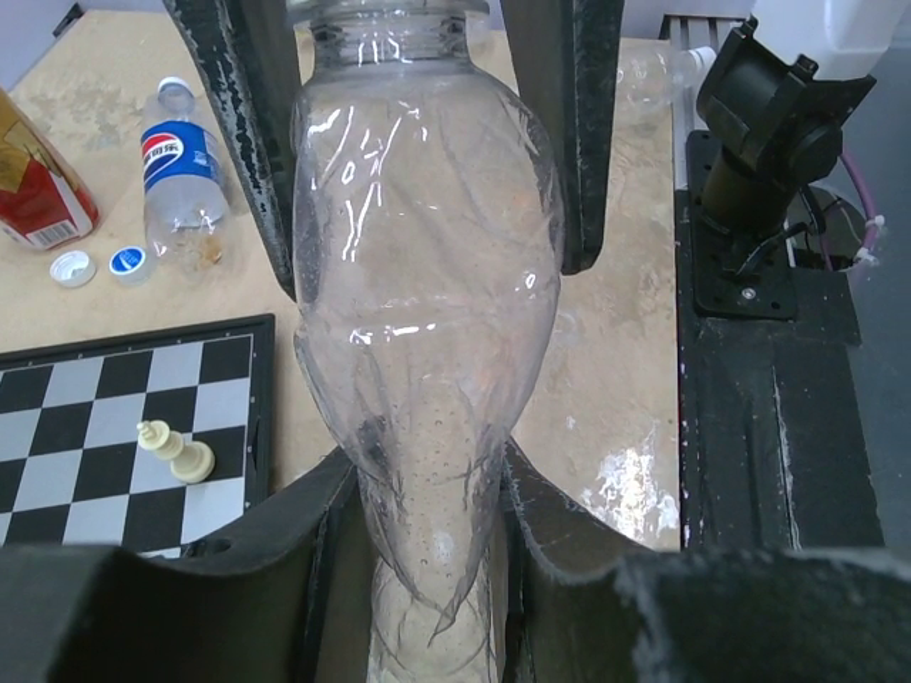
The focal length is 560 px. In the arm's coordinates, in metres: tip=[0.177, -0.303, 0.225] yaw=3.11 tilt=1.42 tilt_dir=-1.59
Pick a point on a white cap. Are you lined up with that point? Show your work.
White cap: at (74, 266)
Spot straight below the gripper: (433, 437)
Gap right in the picture ≈ -0.329 m
Gap up in the picture ≈ 0.244 m
Picture right, in the arm's axes = (cos(yaw), sin(yaw)) = (cos(3.11), sin(3.11)) = (-1.000, 0.032)
Picture up, in the arm's axes = (-sin(yaw), cos(yaw)) = (-0.032, -1.000)
Move = gap right · picture right + gap up · picture up = -0.329 · (-1.000, 0.032) + 0.244 · (-0.032, -1.000) = (0.321, -0.255) m
Target = tip + move = (0.177, -0.303) + (0.321, -0.255) = (0.498, -0.558) m
Distance to move = √(0.321² + (-0.255)²) = 0.410 m
Lined up (within 0.02 m)? 0.410 ≥ 0.02, so no
